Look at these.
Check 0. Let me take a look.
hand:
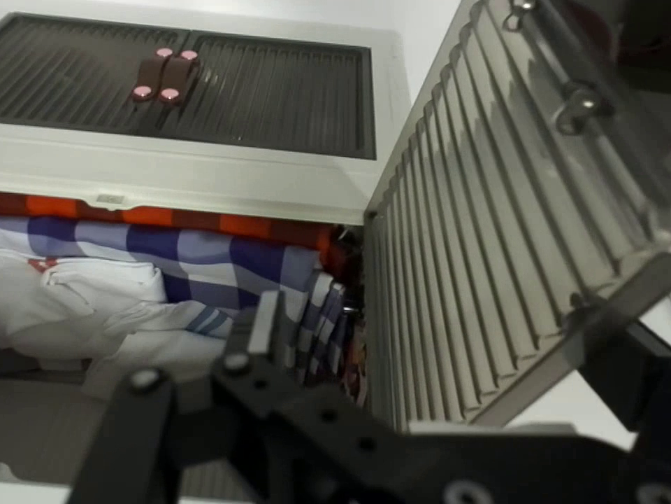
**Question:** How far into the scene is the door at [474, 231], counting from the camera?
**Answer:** The depth is 20.8 centimetres.

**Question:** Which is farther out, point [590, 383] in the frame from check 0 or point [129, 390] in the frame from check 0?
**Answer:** It's point [590, 383] in the frame from check 0.

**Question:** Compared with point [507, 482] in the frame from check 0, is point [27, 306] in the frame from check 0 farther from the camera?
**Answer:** yes

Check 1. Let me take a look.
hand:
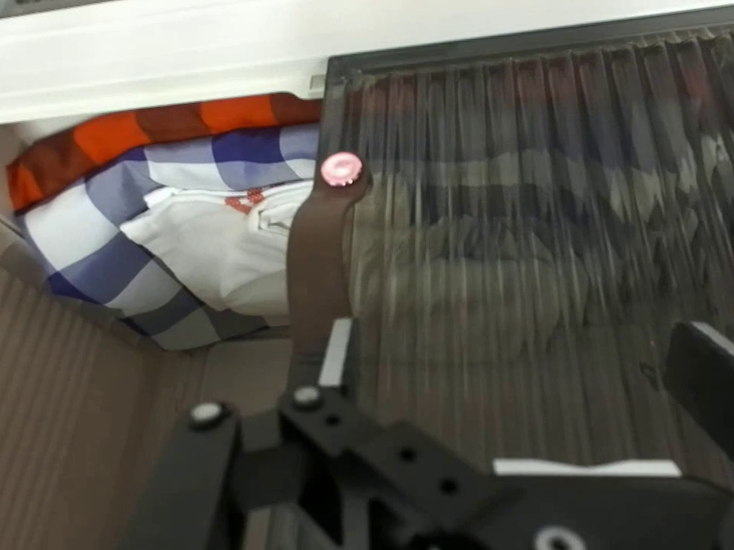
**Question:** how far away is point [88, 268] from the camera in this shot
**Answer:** It's 35.6 centimetres away.

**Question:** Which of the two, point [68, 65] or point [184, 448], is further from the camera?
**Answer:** Point [68, 65] is the more distant one.

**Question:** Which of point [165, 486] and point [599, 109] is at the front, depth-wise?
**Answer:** That's point [165, 486].

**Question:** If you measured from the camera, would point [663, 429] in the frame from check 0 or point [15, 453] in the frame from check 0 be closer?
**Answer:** Looks like point [663, 429] in the frame from check 0.

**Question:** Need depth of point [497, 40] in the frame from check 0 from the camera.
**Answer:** Point [497, 40] in the frame from check 0 sits about 21.0 centimetres away.

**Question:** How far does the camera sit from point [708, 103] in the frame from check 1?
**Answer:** Roughly 22.4 centimetres from the viewpoint.

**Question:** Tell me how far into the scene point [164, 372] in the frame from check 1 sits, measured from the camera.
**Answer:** Roughly 49.6 centimetres.

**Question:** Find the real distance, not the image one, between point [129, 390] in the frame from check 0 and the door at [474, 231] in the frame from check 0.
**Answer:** I get 14.8 centimetres.

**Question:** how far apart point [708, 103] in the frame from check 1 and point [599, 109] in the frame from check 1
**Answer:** Estimated: 4.4 centimetres.

